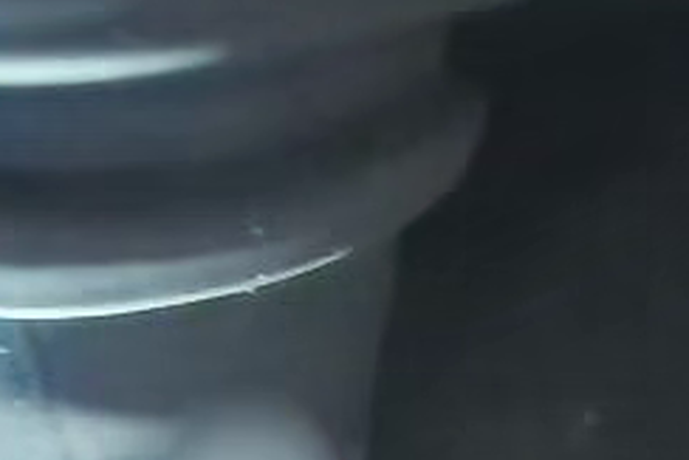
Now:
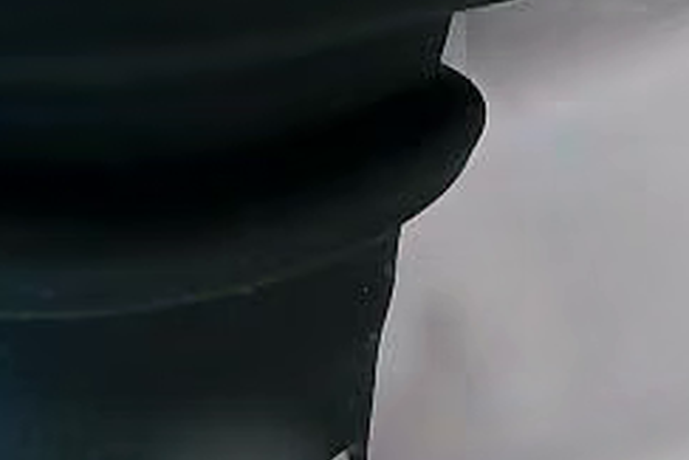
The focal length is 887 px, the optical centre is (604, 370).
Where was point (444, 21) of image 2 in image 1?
on the gripper
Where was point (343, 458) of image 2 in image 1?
on the gripper
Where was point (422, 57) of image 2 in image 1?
on the gripper
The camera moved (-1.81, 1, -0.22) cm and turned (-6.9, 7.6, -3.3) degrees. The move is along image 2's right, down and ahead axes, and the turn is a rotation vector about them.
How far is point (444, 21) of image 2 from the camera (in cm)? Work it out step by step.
Match in image 1: it moves with the camera, so can't triangulate
Depth: about 6.5 cm
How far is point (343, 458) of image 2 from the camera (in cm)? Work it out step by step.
Match in image 1: it moves with the camera, so can't triangulate
Depth: about 8.9 cm
